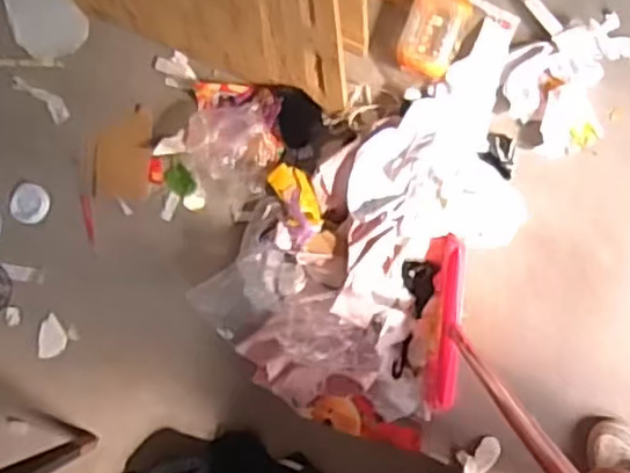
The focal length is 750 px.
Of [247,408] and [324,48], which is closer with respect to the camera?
[324,48]

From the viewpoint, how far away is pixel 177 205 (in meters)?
1.626

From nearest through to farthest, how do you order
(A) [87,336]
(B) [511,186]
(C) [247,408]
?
(B) [511,186]
(C) [247,408]
(A) [87,336]

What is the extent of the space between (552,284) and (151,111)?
89.4 cm

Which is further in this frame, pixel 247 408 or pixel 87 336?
pixel 87 336

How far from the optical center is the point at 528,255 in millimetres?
1342

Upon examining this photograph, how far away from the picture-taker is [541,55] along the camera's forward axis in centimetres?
132.2

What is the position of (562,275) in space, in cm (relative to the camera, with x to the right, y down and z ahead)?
(46.1, 7.2, 133.6)

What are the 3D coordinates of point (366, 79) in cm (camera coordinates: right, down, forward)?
(10.8, -30.4, 146.6)

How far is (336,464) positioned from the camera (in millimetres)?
1481

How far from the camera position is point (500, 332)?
136.0 centimetres

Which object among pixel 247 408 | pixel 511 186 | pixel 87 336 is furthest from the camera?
pixel 87 336

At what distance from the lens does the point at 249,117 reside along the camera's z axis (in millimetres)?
1463

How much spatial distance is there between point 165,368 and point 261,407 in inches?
9.35

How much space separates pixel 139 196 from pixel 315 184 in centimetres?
44.1

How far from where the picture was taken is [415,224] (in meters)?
1.299

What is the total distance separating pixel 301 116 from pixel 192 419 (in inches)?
25.88

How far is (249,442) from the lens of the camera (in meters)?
1.556

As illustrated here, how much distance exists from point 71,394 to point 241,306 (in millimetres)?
463

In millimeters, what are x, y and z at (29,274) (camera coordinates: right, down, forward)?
(-590, 81, 1760)

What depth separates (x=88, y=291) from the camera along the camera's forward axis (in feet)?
5.667

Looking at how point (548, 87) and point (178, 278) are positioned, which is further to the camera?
point (178, 278)

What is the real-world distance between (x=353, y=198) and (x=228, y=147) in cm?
28.2
